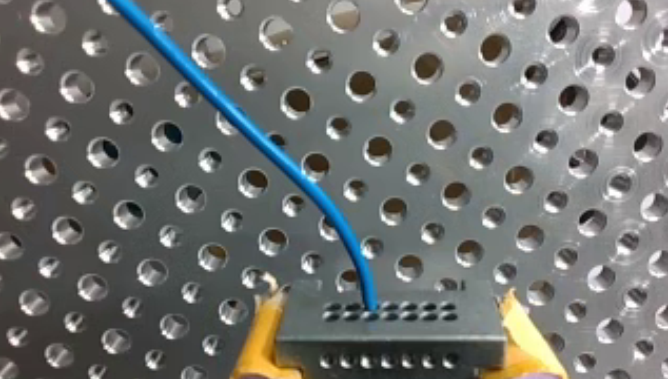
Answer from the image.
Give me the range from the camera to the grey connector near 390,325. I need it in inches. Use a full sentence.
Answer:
Measured from the camera, the grey connector near 390,325 is 4.7 inches away.
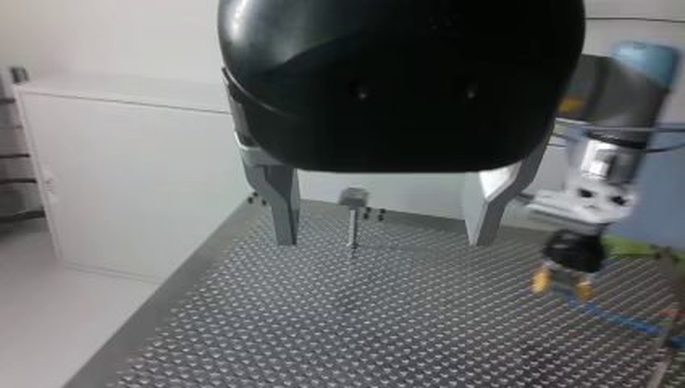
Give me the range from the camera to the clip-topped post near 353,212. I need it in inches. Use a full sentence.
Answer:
Measured from the camera, the clip-topped post near 353,212 is 32.8 inches away.
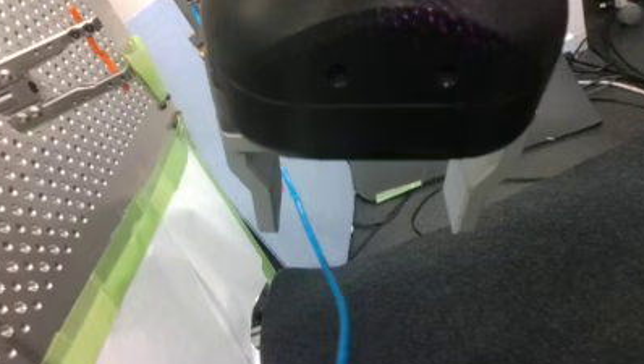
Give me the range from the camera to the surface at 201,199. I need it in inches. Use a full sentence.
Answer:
Measured from the camera, the surface at 201,199 is 27.3 inches away.
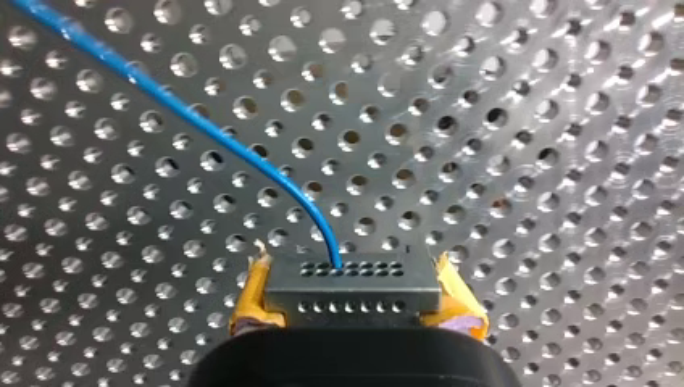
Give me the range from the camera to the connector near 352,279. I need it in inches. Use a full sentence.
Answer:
Measured from the camera, the connector near 352,279 is 4.9 inches away.
